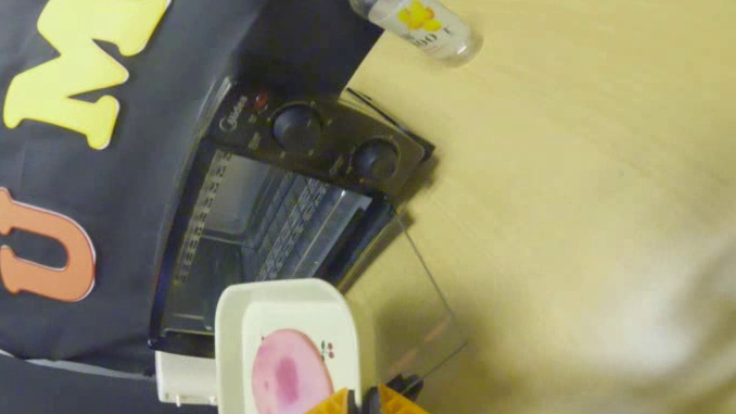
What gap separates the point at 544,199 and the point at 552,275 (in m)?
0.061

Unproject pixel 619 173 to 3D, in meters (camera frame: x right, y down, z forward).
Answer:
(0.163, -0.032, 0.183)

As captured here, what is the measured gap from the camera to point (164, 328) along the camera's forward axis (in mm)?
322

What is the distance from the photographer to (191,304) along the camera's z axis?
13.98 inches

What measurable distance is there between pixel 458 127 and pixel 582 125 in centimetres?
12.5

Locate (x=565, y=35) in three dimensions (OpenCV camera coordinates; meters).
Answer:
(0.174, -0.183, 0.240)

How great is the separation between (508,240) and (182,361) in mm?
603

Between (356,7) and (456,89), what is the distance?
0.139 m

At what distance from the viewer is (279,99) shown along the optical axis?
22.5 cm

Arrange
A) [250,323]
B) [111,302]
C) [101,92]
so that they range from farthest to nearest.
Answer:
[111,302], [101,92], [250,323]

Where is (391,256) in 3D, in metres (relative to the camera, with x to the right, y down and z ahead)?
(0.023, 0.054, 0.332)

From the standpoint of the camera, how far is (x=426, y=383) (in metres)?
0.248

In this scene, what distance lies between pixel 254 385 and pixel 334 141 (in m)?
0.204

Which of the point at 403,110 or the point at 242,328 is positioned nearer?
the point at 242,328

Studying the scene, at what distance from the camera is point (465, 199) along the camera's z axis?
0.935ft

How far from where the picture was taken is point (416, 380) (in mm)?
252

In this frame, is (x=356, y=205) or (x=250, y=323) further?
(x=356, y=205)

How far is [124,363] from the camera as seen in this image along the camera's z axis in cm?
77.2

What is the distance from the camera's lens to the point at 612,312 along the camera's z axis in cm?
16.1

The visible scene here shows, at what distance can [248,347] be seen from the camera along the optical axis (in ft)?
0.675

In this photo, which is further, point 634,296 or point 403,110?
point 403,110

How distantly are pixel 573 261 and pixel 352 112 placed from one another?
19.4cm

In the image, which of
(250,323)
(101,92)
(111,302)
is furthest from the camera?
(111,302)
